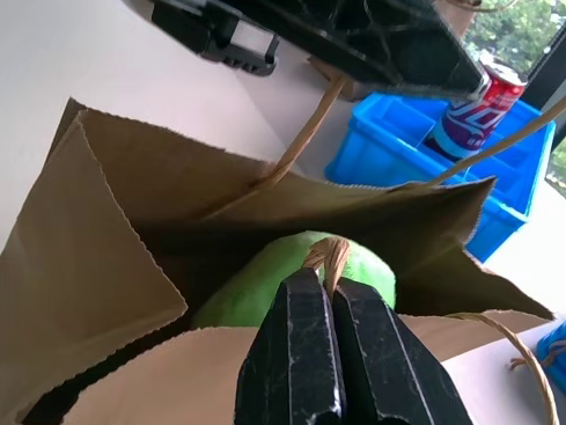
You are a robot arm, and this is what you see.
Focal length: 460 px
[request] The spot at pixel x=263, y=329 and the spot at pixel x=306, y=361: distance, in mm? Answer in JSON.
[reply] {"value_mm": 11}
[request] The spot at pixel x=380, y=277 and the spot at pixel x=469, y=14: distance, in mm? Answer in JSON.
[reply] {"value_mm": 625}
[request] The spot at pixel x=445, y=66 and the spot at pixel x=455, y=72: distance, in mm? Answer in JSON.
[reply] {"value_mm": 3}
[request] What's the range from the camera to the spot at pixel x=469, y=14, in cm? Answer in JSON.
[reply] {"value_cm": 65.5}
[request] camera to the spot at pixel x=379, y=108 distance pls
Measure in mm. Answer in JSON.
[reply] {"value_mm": 500}
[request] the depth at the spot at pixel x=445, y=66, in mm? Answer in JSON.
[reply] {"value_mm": 106}
